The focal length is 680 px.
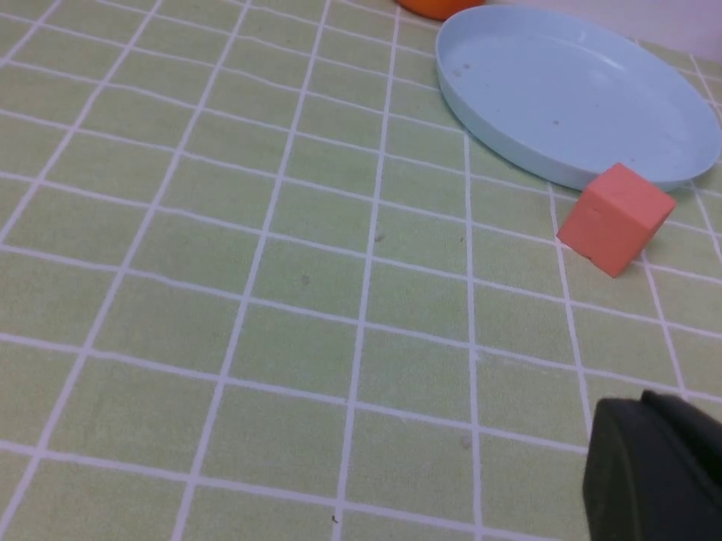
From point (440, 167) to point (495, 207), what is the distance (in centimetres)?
4.0

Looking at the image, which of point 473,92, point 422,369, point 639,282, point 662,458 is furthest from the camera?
point 473,92

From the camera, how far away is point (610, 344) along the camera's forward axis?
31.6 cm

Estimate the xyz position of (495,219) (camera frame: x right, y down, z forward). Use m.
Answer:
(0.072, -0.027, 0.363)

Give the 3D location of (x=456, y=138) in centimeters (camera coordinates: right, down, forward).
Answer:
(5.8, -8.0, 41.0)

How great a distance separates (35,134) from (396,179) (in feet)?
0.582

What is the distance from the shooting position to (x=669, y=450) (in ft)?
0.316

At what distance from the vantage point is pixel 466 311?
0.309 m

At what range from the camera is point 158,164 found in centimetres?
32.8

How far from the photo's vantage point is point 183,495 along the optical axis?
0.713ft

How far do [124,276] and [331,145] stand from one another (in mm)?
146

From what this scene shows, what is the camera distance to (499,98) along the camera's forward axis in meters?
0.445

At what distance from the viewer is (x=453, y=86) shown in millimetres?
411

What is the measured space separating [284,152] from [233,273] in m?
0.096

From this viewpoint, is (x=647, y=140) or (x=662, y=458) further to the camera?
(x=647, y=140)

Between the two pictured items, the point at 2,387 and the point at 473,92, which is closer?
the point at 2,387

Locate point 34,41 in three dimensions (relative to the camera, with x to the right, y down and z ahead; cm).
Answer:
(-17.7, -12.4, 37.6)

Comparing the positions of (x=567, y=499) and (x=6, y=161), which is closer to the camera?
(x=567, y=499)

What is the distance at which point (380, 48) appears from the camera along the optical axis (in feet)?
1.541

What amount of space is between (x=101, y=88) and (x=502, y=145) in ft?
0.725

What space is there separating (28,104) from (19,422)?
7.16 inches

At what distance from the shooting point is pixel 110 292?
26.7cm

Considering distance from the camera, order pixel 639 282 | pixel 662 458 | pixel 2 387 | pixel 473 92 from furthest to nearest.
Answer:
1. pixel 473 92
2. pixel 639 282
3. pixel 2 387
4. pixel 662 458
